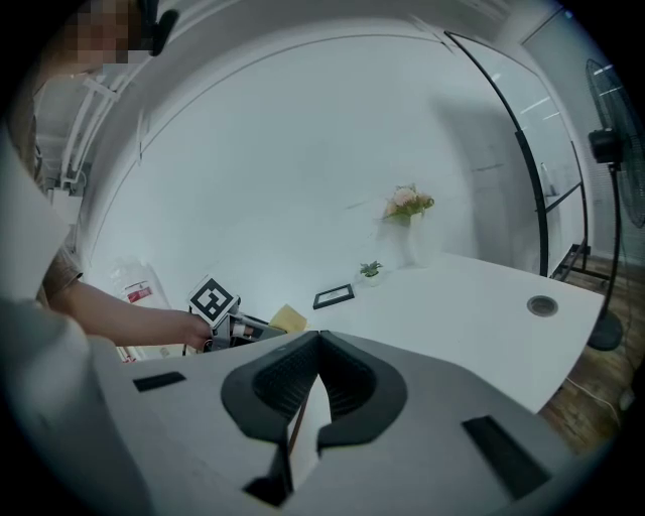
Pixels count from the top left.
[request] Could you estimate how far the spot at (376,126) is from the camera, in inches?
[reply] 21.0 inches.
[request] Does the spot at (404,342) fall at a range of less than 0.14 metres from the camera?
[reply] No.
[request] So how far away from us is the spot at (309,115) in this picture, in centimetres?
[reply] 54.3 centimetres.
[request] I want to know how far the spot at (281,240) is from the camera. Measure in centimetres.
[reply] 62.9 centimetres.
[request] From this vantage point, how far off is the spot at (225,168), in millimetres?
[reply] 602 millimetres.
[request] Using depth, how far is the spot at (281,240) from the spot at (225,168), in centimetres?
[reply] 45.9 centimetres.
